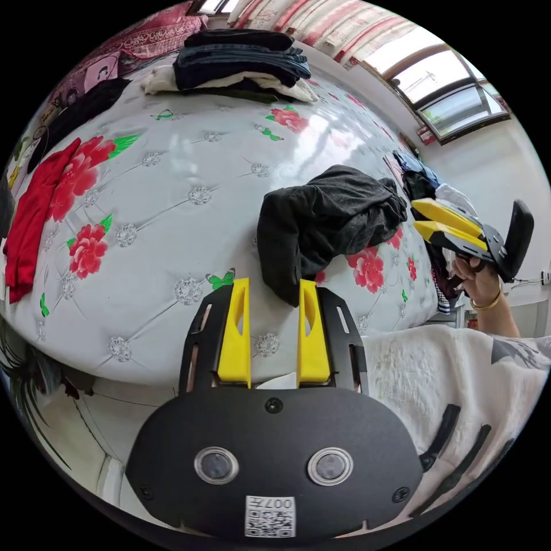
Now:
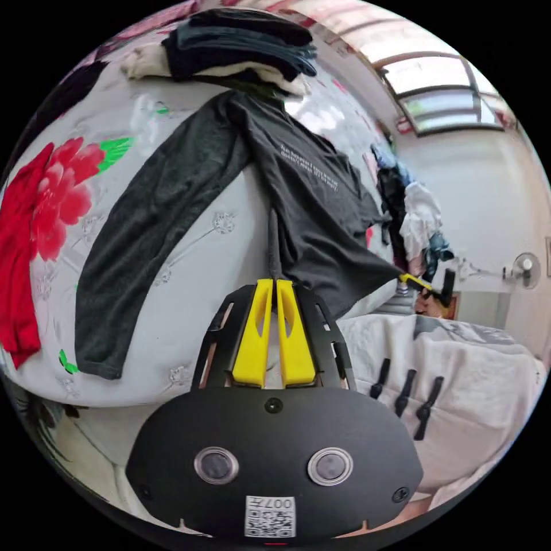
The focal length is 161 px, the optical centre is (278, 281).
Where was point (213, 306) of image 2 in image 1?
[169, 277]
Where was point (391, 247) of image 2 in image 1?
[428, 256]
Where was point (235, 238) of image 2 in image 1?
[209, 209]
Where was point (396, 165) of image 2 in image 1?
[422, 169]
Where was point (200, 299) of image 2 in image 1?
[157, 266]
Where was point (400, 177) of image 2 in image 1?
[428, 179]
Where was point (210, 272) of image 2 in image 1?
[174, 240]
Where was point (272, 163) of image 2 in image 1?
moved
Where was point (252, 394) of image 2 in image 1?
on the gripper
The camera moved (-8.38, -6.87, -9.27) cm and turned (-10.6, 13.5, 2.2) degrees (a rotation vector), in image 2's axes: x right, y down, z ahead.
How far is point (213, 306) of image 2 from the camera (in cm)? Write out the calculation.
Match in image 1: (169, 277)
Lens distortion: too large to triangulate
Depth ≈ 23.6 cm
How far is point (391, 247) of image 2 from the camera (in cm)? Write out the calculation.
Match in image 1: (428, 256)
Lens distortion: too large to triangulate
Depth ≈ 82.6 cm
